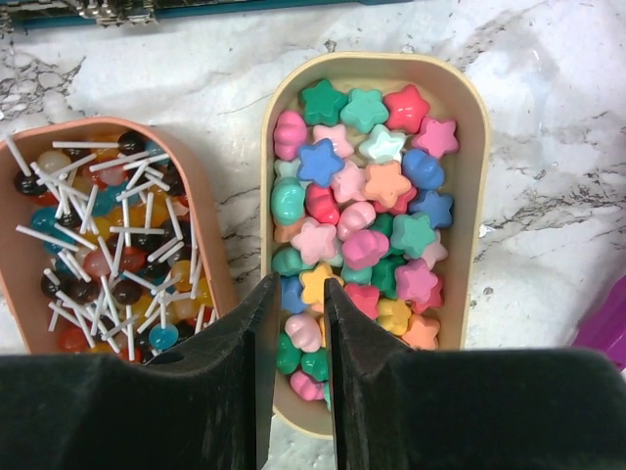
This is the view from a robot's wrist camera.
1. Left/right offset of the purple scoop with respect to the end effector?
right: 6.6 inches
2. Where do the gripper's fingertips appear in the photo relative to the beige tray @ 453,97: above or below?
below
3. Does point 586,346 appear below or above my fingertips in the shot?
below
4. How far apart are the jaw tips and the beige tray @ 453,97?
4.5 inches
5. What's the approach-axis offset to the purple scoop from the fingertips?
0.6 inches
